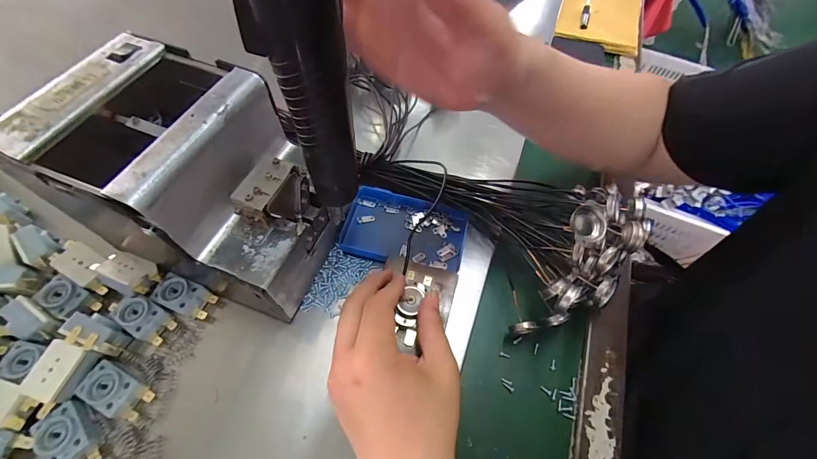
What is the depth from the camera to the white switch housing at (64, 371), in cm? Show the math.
Opposite edges: (82, 327), (28, 397)
Real size across the line of sight ~ 6.4 cm
Size in pixels = sqrt((82 - 28)**2 + (397 - 327)**2) = 88 px
Focal length ~ 350 px
Depth = focal length * real size / size in pixels = 350 * 6.4 / 88 = 25.5 cm
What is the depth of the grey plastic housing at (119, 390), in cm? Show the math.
Opposite edges: (85, 377), (138, 415)
Real size across the line of sight ~ 4.8 cm
Size in pixels = sqrt((138 - 85)**2 + (415 - 377)**2) = 65 px
Depth = focal length * real size / size in pixels = 350 * 4.8 / 65 = 25.8 cm
